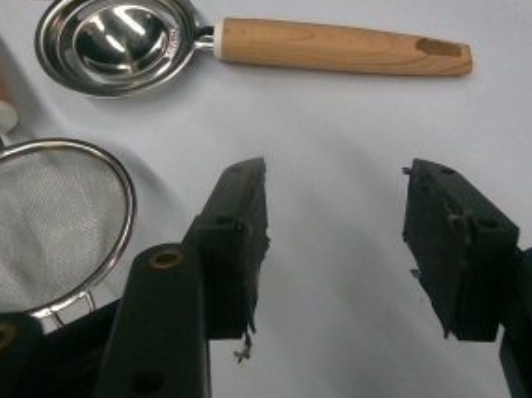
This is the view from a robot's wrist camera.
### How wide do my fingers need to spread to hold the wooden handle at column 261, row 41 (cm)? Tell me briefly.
Around 2.0 cm, I'd say.

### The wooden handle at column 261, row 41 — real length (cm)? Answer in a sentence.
It's about 11.9 cm long.

